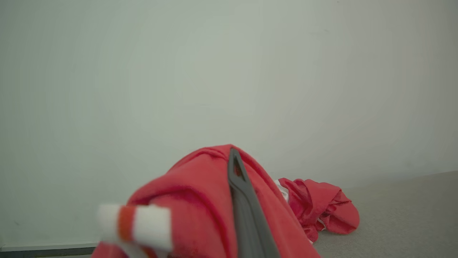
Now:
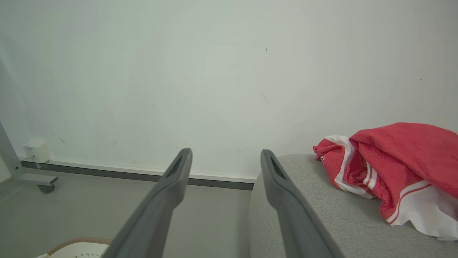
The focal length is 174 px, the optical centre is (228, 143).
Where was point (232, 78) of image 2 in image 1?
[187, 137]
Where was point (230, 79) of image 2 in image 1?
[185, 139]
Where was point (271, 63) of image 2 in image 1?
[219, 120]
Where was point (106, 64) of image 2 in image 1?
[64, 141]
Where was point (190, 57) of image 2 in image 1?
[144, 125]
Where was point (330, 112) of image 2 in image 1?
[281, 152]
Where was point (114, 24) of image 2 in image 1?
[69, 105]
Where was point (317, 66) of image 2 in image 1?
[259, 117]
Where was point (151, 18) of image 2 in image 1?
[104, 97]
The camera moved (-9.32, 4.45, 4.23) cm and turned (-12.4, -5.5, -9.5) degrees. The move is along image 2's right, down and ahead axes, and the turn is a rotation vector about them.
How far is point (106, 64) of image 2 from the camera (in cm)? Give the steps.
Same point in image 1: (64, 141)
Lens distortion: too large to triangulate
Depth ≈ 62.5 cm
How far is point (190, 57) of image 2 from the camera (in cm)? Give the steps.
Same point in image 1: (144, 125)
Lens distortion: small
Without the rotation = (144, 125) rotated by (12.4, 5.5, 9.5) degrees = (167, 74)
Disparity in x = 167 - 190 = -23 px
Pixels from centre = 167 - 228 = -61 px
Depth = (focal length · move right - pixels from centre · move ahead) / disparity = (174 · (-9.32) - (-61) · 4.23) / (-23) = (-1621.68 - (-258.03)) / (-23) = -1363.65 / (-23) = 59.3 cm
